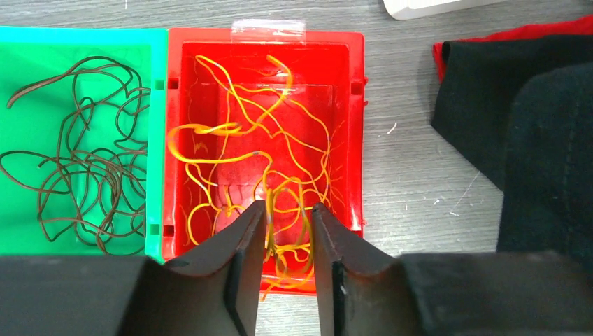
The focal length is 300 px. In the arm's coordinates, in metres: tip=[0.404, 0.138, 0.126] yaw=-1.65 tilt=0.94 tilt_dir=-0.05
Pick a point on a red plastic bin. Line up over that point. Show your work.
Red plastic bin: at (324, 59)
Where the gripper would land: (293, 201)
Gap right in the picture ~ 0.023 m
Gap up in the picture ~ 0.095 m
Picture right, in the arm's axes = (cos(yaw), sin(yaw)) = (cos(-1.65), sin(-1.65)) = (-0.079, -0.997)
Picture up, in the arm's axes = (-sin(yaw), cos(yaw)) = (0.997, -0.079)
Move = gap right * picture right + gap up * picture up = 0.023 * (-0.079, -0.997) + 0.095 * (0.997, -0.079) = (0.093, -0.030) m
Target = tip + move = (0.404, 0.138) + (0.093, -0.030) = (0.497, 0.108) m
Distance to move = sqrt(0.093**2 + (-0.030)**2) = 0.098 m
Lined up already (within 0.02 m)? 0.098 >= 0.02, so no
